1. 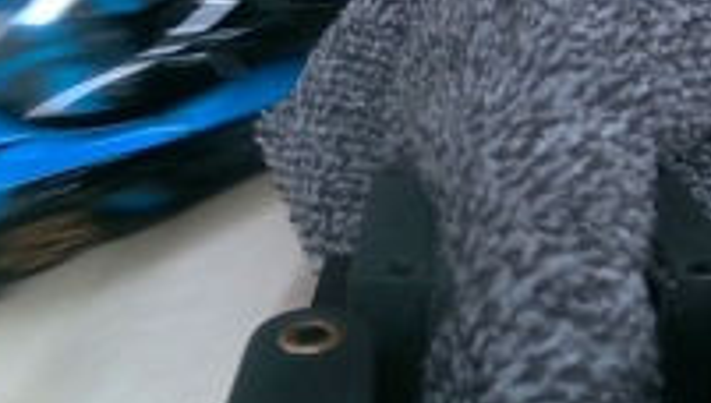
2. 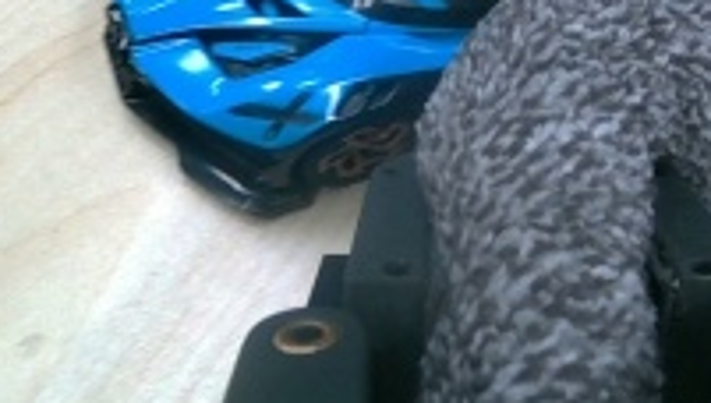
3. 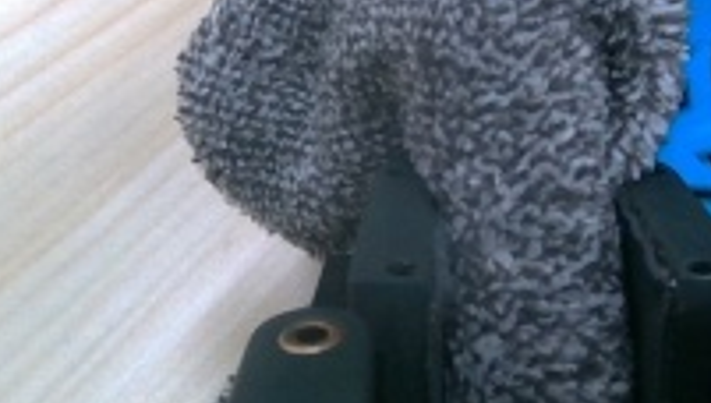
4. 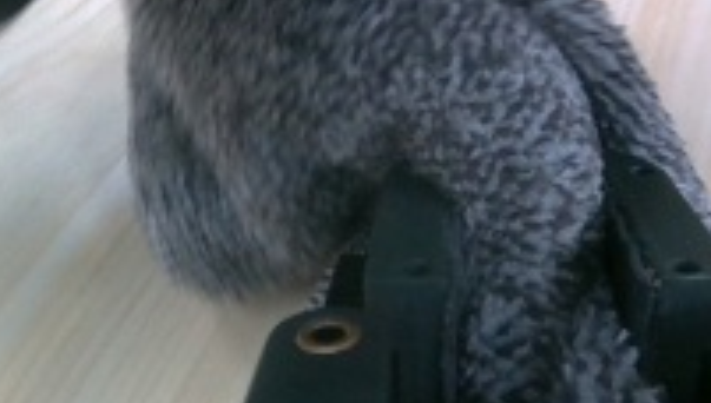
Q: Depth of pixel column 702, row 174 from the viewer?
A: 7.4in
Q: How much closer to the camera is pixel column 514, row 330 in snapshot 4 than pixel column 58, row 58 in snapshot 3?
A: 5.3in
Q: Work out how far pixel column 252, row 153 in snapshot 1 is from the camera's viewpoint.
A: 6.5in
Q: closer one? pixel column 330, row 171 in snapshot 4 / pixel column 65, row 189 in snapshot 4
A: pixel column 330, row 171 in snapshot 4
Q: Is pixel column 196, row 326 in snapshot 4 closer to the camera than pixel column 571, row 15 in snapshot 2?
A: no
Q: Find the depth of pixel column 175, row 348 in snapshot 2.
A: 4.9in
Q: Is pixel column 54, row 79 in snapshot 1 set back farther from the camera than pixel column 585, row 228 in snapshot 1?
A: yes
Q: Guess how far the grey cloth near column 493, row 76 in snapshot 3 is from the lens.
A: 3.4in
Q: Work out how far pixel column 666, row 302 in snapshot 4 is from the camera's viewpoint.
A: 2.7in
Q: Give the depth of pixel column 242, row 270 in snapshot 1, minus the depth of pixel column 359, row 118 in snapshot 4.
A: 3.1in
